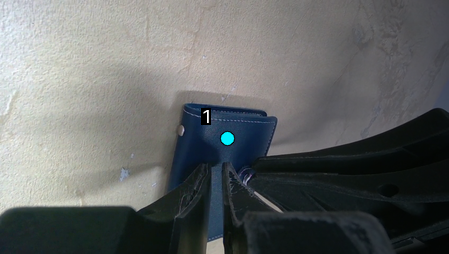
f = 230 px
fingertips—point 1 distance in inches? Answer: Around 0.8 inches
